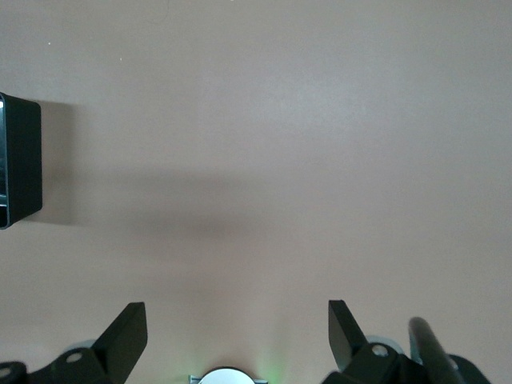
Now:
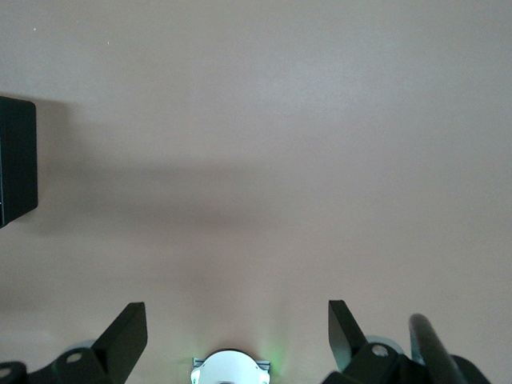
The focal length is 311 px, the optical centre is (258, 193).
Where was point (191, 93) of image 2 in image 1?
[200, 110]
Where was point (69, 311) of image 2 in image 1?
[65, 324]
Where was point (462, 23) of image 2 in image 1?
[463, 54]
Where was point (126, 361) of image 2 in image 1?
on the gripper
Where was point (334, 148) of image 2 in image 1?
[338, 168]
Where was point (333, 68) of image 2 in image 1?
[339, 91]
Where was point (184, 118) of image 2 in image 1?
[192, 134]
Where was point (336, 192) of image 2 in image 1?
[339, 212]
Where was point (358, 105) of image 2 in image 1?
[362, 127]
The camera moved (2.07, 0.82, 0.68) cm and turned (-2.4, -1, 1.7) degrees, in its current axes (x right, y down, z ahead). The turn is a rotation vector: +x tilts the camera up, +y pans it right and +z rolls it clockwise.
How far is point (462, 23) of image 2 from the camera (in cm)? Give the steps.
Same point in image 1: (463, 54)
Lens distortion: small
With the camera's turn undone = (463, 54) rotated by (2.4, 1, -1.7) degrees = (471, 30)
Disparity in x = 471 − 462 = 9 px, too small to triangulate
Estimated depth ≈ 56.3 cm
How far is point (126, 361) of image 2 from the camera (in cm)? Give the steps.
Same point in image 1: it moves with the camera, so can't triangulate
Estimated depth ≈ 12.6 cm
